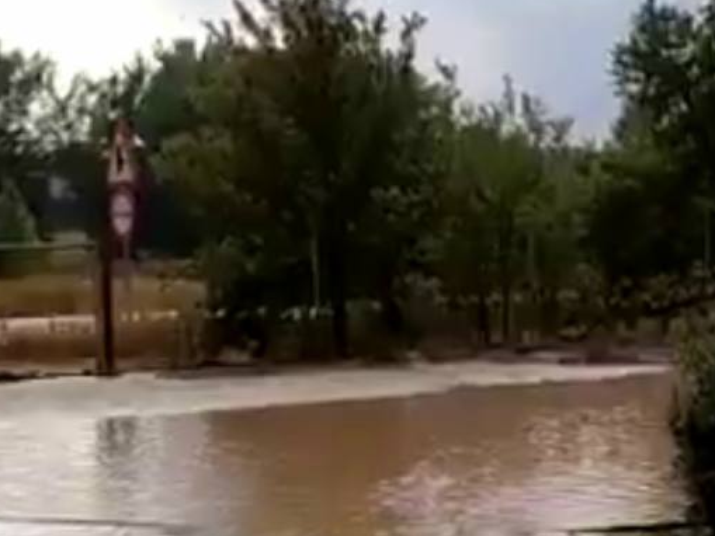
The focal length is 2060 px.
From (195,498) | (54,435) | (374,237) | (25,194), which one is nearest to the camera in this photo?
(195,498)

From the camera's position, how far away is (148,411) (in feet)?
59.4

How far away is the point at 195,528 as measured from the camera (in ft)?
35.6

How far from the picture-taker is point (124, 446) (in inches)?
598

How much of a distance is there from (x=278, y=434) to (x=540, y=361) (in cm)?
873

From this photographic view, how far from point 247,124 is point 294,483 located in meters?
12.0

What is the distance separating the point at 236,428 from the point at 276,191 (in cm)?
821

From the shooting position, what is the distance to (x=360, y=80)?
24.2 meters

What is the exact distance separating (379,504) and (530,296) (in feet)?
51.9

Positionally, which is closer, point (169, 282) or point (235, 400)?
point (235, 400)

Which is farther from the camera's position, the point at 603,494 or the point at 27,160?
the point at 27,160

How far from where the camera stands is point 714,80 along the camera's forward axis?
26.1 metres

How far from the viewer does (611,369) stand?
22754 millimetres

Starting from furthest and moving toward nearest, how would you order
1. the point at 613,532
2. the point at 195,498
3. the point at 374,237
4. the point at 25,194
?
the point at 25,194
the point at 374,237
the point at 195,498
the point at 613,532

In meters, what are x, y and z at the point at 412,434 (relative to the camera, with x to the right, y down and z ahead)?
(0.42, 1.27, 15.65)

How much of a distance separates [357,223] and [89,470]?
11135mm

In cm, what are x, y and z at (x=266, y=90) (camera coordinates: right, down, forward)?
(-108, -209, 2426)

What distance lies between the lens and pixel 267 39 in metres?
24.5

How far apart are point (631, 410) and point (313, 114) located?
7.80 meters

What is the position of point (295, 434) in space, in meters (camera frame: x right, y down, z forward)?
(-0.47, 1.28, 15.79)

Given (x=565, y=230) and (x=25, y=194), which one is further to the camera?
(x=25, y=194)

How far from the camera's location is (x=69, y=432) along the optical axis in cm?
1633

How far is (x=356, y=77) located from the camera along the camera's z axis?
79.5 feet
